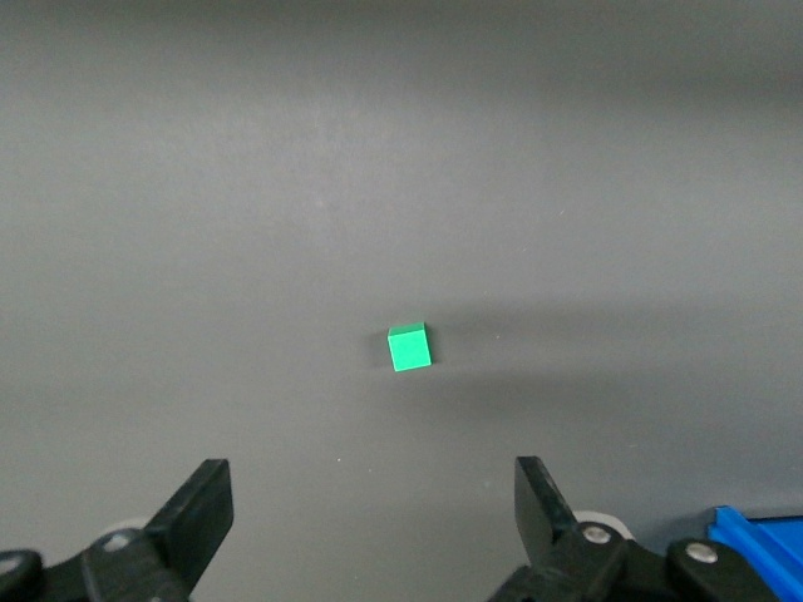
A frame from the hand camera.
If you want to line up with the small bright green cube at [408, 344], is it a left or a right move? Right
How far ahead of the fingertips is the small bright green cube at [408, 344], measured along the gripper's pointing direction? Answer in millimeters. 295 mm
